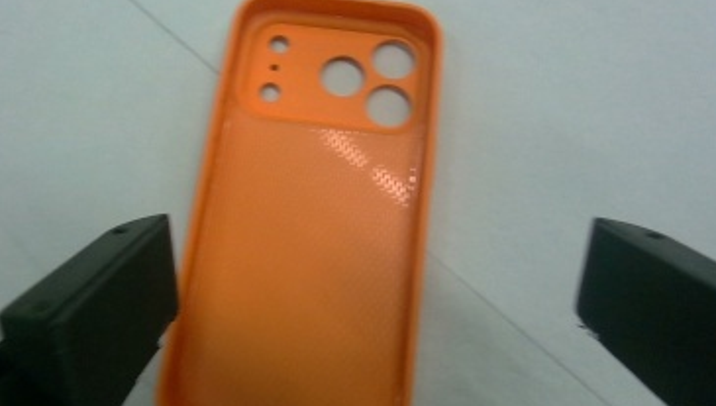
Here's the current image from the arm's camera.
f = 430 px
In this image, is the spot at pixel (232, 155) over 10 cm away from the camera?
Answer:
yes
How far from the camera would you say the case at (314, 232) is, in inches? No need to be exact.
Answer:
around 6 in
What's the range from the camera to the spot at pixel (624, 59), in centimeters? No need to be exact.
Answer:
around 17 cm
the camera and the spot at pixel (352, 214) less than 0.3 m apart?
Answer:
yes
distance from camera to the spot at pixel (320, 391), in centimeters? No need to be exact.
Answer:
around 13 cm
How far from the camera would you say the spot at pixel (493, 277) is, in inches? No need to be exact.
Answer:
around 6 in
